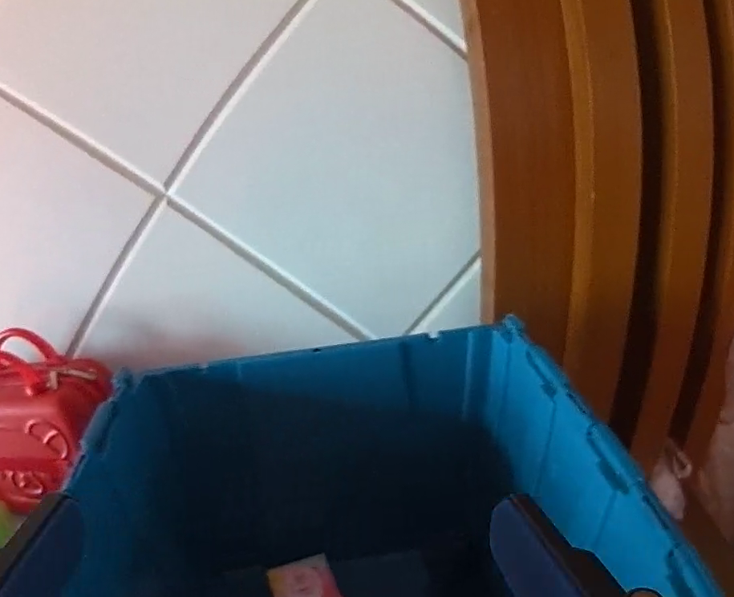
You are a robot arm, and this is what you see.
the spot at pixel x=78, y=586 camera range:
24.5 centimetres.
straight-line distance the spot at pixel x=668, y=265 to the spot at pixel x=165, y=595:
71.3 centimetres.
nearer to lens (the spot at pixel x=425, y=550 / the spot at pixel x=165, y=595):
The spot at pixel x=165, y=595.
